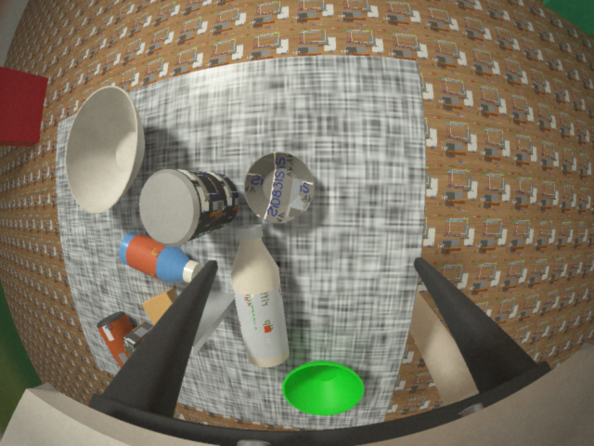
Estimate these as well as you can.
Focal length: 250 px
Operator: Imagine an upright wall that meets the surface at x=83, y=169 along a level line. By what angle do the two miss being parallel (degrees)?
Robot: approximately 35°
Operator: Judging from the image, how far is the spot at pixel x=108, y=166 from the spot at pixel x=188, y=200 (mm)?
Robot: approximately 250 mm
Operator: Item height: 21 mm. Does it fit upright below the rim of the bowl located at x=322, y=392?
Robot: yes
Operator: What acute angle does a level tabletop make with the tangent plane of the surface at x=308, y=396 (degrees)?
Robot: approximately 51°
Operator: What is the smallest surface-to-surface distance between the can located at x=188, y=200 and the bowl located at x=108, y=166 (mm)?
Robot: approximately 51 mm
